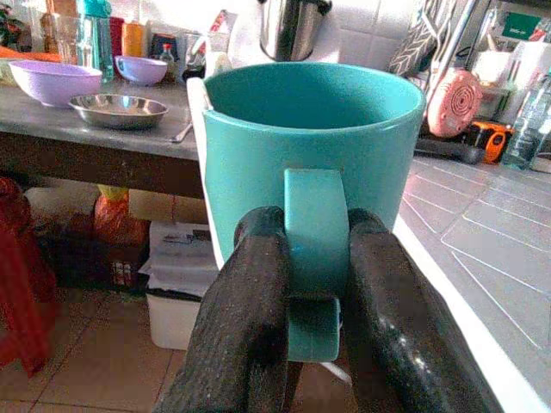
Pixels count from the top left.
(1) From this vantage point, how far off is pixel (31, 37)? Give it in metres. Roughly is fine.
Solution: Depth: 1.01 m.
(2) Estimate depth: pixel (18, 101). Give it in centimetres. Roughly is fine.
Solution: It's roughly 62 cm from the lens.
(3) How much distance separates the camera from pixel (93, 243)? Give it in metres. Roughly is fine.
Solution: About 1.19 m.
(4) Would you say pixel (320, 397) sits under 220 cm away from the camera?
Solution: yes
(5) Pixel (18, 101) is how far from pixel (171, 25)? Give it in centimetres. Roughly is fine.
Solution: 62 cm or so.
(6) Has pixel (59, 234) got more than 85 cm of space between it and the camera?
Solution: yes
